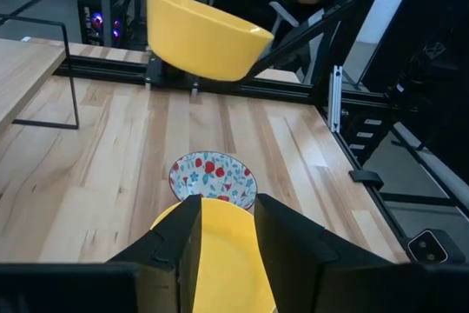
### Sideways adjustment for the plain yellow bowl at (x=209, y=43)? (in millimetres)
7 millimetres left

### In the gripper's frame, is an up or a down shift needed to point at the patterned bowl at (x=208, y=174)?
Down

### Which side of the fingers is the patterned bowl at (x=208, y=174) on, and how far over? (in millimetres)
7 millimetres left

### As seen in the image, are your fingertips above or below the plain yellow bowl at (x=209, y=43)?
Below

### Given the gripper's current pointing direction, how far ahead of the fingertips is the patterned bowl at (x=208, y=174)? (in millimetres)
302 millimetres

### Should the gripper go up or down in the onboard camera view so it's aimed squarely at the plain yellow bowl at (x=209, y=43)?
Up

